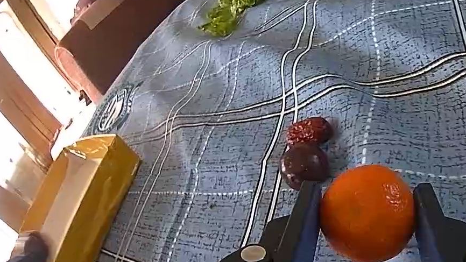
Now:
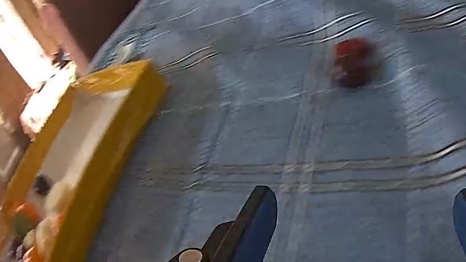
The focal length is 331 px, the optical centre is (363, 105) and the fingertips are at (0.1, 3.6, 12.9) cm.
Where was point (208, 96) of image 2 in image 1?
[169, 180]
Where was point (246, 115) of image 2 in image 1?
[199, 211]
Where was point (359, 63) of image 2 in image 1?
[318, 152]
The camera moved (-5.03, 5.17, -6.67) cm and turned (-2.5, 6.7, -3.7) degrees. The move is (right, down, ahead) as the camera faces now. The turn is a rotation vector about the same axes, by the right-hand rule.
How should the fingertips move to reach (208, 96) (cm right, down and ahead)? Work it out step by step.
Match in image 1: (169, 180)
Lens distortion: too large to triangulate
Depth ≈ 29.6 cm
Right of the camera ≈ -15.0 cm
Down from the camera ≈ -0.9 cm
Offset = (right, down, depth) − fingertips = (-15.0, -0.9, 29.6) − (0.1, 3.6, 12.9) = (-15.1, -4.5, 16.7) cm
Is that point where the fingertips would close? no
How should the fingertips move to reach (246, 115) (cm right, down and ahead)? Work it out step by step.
Match in image 1: (199, 211)
Lens distortion: too large to triangulate
Depth ≈ 26.4 cm
Right of the camera ≈ -9.8 cm
Down from the camera ≈ 0.8 cm
Offset = (right, down, depth) − fingertips = (-9.8, 0.8, 26.4) − (0.1, 3.6, 12.9) = (-9.9, -2.8, 13.5) cm
Is that point where the fingertips would close? no
